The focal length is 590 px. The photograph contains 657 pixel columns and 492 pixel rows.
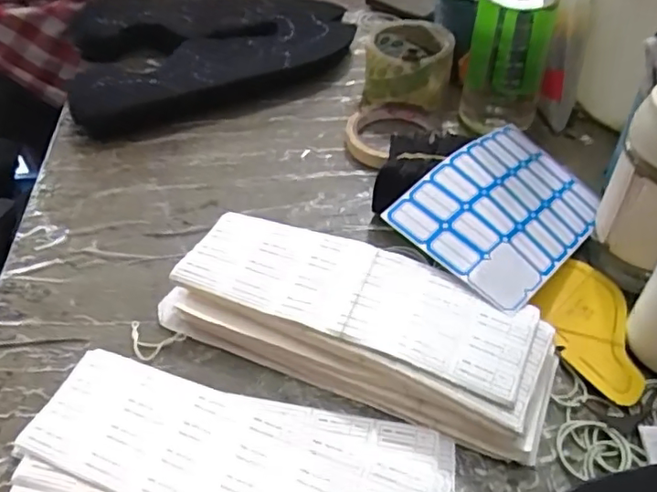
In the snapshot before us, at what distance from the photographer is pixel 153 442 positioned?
1.262 ft

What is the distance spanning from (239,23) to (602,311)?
0.516 metres

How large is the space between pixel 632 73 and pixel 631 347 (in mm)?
273

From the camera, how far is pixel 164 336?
1.464 feet

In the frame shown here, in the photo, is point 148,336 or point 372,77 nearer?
point 148,336

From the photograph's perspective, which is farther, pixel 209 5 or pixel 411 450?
pixel 209 5

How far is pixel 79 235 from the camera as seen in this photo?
519 mm

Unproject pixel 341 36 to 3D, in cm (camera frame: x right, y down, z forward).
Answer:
(1.5, -24.8, 69.6)

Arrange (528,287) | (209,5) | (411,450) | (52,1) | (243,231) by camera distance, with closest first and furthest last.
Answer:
(411,450) → (528,287) → (243,231) → (209,5) → (52,1)

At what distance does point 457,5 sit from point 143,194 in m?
0.371

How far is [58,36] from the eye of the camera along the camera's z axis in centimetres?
89.5

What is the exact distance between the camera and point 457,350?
0.384 m

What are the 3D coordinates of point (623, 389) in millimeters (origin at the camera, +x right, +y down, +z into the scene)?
(196, 95, 398)

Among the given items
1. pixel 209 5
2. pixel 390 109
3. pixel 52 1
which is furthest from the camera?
pixel 52 1

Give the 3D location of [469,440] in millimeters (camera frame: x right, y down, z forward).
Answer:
(90, 125, 385)

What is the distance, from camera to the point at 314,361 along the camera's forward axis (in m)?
0.414

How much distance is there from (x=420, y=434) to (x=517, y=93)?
39.3 centimetres

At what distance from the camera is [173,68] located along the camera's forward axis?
0.654 m

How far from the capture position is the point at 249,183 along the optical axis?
1.842 feet

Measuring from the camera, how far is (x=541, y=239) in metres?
0.456

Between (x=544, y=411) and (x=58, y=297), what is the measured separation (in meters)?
0.370

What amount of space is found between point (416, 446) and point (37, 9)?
33.46 inches

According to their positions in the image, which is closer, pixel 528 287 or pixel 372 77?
pixel 528 287
